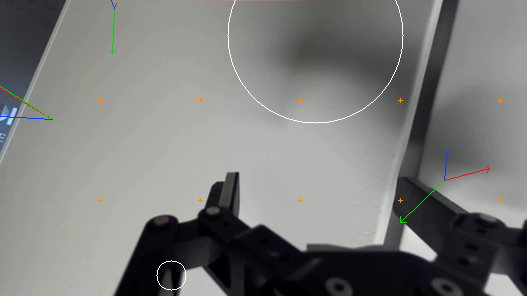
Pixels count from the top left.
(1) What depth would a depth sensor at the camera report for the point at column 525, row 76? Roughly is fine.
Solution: Approximately 16 cm
